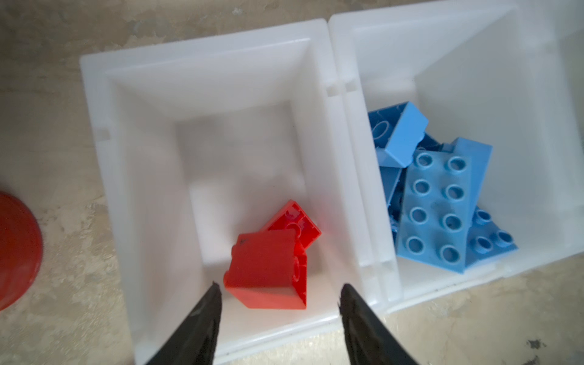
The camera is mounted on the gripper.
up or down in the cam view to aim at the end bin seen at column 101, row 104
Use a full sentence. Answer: The gripper, to aim squarely at the end bin seen at column 101, row 104, must move in the image up.
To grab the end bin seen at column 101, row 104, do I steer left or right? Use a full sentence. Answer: For alignment with the end bin seen at column 101, row 104, the direction of travel is left.
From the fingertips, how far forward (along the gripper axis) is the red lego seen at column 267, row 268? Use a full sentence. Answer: The along-axis distance from the fingertips to the red lego seen at column 267, row 268 works out to 2.3 centimetres.
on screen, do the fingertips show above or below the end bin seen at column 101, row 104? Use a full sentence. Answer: The fingertips appear below the end bin seen at column 101, row 104 in the picture.
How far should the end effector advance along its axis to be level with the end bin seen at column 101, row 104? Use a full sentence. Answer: Looking down the gripper's axis, the fingertips are behind the end bin seen at column 101, row 104 by 3.8 centimetres.
